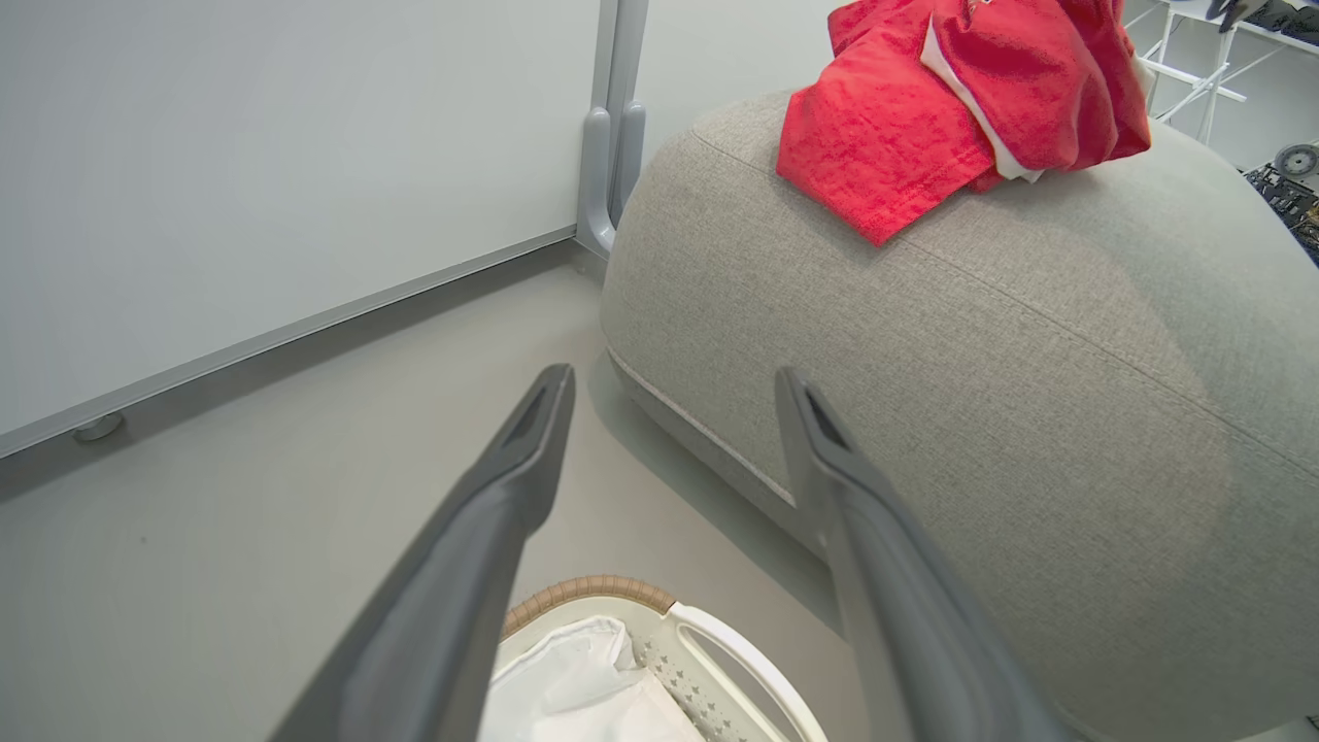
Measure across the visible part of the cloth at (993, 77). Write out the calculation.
Real span ≈ 20.4 cm
Edges: (779, 153), (1124, 32)
Span in pixels = sqrt((1124 - 779)^2 + (153 - 32)^2) = 366 px
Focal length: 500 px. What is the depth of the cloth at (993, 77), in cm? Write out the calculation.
Depth = focal length * real span / span in pixels = 500 * 20.4 / 366 = 27.9 cm
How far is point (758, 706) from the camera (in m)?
0.269
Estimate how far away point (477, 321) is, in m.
0.639
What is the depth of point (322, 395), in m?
0.511
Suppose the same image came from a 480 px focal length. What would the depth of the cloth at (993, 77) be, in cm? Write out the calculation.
Depth = focal length * real span / span in pixels = 480 * 20.4 / 366 = 26.8 cm
